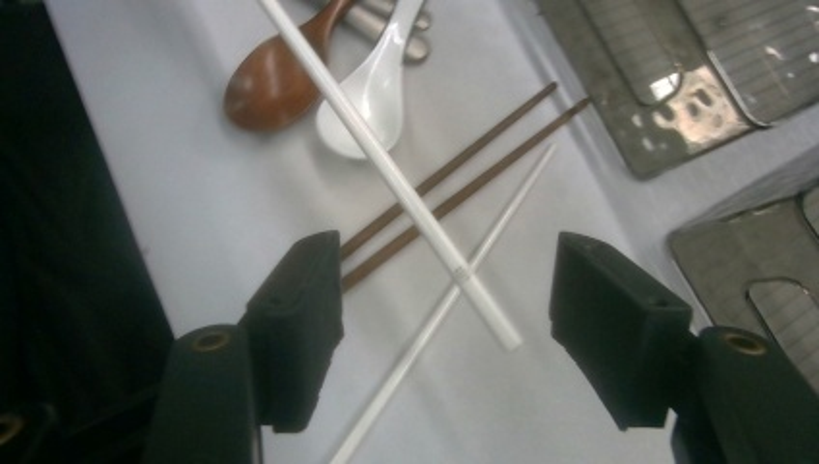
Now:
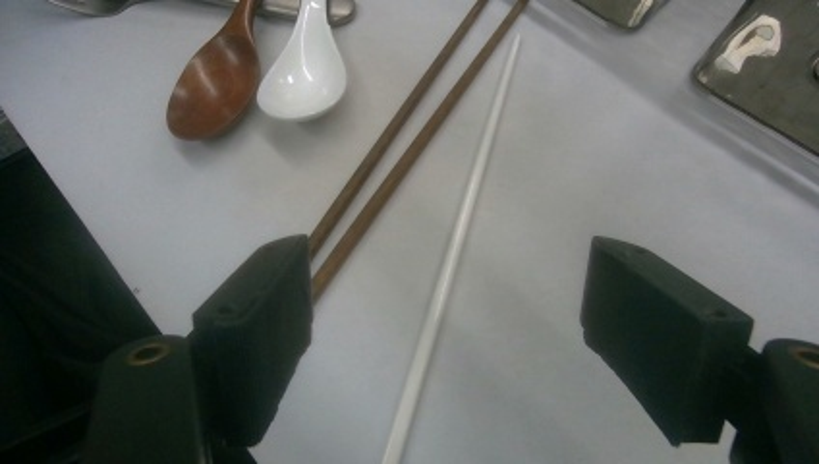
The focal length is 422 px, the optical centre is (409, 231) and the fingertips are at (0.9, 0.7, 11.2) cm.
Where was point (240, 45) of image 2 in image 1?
[315, 46]
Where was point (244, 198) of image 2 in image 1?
[272, 199]
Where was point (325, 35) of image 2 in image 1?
[395, 76]
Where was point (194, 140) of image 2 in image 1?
[242, 128]
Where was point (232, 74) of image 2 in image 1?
[298, 77]
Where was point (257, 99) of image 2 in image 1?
[315, 118]
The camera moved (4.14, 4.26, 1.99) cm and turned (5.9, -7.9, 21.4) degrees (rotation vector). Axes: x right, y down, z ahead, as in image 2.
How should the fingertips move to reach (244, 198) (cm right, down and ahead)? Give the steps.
Same point in image 1: (272, 199)
Lens distortion: small
Corrected for the turn = (272, 199) rotated by (-5.9, 7.9, -21.4) degrees = (338, 282)
Parallax in x = 338 - 244 = 94 px
Pixels from centre = 338 - 409 = -71 px
Depth = (focal length * move right - pixels from centre * move ahead) / parallax = (422 * 4.14 - (-71) * 1.99) / 94 = (1747.08 - (-141.29)) / 94 = 1888.37 / 94 = 20.1 cm
Right of the camera = (x - centre x) * depth / focal length = (244 - 409) * 20.1 / 422 = -7.9 cm
Down from the camera = (y - centre y) * depth / focal length = (198 - 231) * 20.1 / 422 = -1.6 cm
From the fingertips = (right, down, depth) - fingertips = (-7.9, -1.6, 20.1) - (0.9, 0.7, 11.2) = (-8.8, -2.3, 8.9) cm
Between the fingers? no
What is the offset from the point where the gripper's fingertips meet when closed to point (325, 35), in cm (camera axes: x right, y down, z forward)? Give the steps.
Same point in image 1: (395, 76)
Lens distortion: small
Corrected for the turn = (395, 76) rotated by (-5.9, 7.9, -21.4) degrees = (406, 128)
Parallax in y = 128 - 35 = 93 px
Pixels from centre = 128 - 231 = -103 px
Depth = (focal length * move down - pixels from centre * move ahead) / parallax = (422 * 4.26 - (-103) * 1.99) / 93 = (1797.72 - (-204.97)) / 93 = 2002.69 / 93 = 21.5 cm
Right of the camera = (x - centre x) * depth / focal length = (325 - 409) * 21.5 / 422 = -4.3 cm
Down from the camera = (y - centre y) * depth / focal length = (35 - 231) * 21.5 / 422 = -10.0 cm
From the fingertips = (right, down, depth) - fingertips = (-4.3, -10.0, 21.5) - (0.9, 0.7, 11.2) = (-5.2, -10.7, 10.3) cm
Between the fingers? no
